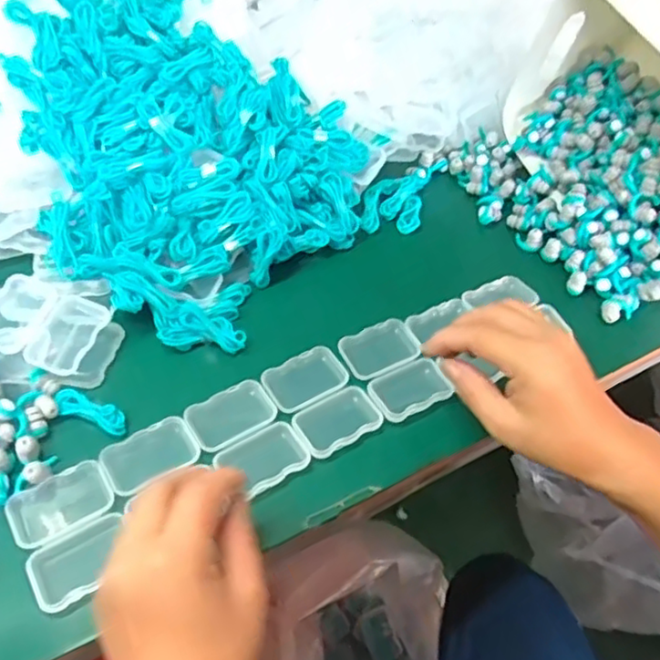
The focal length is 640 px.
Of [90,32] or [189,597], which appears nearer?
[189,597]

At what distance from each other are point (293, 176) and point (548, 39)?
264mm

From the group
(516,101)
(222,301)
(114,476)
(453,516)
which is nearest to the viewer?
(114,476)

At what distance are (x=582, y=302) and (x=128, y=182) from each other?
0.377 m

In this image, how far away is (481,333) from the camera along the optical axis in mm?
370

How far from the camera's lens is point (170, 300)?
461 millimetres

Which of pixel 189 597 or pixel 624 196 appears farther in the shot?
pixel 624 196

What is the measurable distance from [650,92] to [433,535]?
84.7cm

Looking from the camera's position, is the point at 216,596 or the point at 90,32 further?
the point at 90,32

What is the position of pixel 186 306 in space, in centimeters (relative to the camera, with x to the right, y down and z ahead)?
(-10.2, -1.7, 45.7)

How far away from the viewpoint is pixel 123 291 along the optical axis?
0.457m

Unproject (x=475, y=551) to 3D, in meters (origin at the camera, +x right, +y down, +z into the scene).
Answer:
(0.259, 0.396, 1.145)

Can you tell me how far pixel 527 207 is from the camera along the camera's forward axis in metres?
0.581

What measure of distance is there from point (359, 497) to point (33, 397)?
217 mm

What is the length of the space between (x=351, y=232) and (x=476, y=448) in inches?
8.32

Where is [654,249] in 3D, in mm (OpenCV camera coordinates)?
(262, -65, 519)

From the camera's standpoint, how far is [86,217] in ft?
1.592

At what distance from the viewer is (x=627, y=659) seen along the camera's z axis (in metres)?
1.013

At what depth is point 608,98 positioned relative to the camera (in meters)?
0.577

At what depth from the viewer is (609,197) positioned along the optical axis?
54.9 cm

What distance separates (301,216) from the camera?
0.535 meters

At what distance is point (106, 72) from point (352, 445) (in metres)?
0.352

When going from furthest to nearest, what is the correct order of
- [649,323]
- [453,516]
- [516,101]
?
[453,516], [516,101], [649,323]
